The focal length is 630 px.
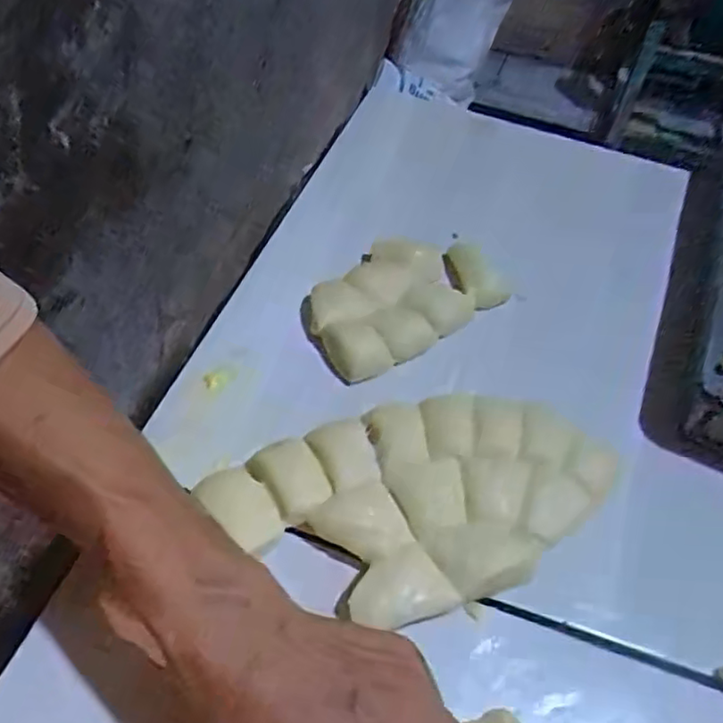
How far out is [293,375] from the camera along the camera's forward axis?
1.409ft

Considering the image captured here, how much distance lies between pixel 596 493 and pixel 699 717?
11.7cm

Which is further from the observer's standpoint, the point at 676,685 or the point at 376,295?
the point at 376,295

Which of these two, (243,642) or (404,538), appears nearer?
(243,642)

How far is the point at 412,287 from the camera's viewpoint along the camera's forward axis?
458mm

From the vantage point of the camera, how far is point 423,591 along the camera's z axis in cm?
31.9

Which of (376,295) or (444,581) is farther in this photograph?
(376,295)

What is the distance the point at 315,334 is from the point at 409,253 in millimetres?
100

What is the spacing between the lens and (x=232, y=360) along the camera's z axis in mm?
424

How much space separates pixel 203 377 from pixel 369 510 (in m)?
0.14

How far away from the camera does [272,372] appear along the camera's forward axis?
429mm

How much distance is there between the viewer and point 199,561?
0.25 m

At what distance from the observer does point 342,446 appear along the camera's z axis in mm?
373

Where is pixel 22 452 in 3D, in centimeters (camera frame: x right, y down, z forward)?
(-13.6, 3.6, 25.3)

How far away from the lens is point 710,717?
312 mm

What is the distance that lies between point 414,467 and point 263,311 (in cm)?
15.7

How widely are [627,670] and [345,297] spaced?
0.932 feet

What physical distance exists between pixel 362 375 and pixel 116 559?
21.0cm

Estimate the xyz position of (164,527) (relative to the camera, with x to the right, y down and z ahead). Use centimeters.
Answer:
(-8.1, 6.8, 25.9)

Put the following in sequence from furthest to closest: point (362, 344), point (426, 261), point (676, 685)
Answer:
point (426, 261) > point (362, 344) > point (676, 685)

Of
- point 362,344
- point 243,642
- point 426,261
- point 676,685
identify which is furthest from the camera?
point 426,261

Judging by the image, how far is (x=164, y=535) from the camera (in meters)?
0.26

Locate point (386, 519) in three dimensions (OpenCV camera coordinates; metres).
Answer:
(0.013, 0.086, 0.341)
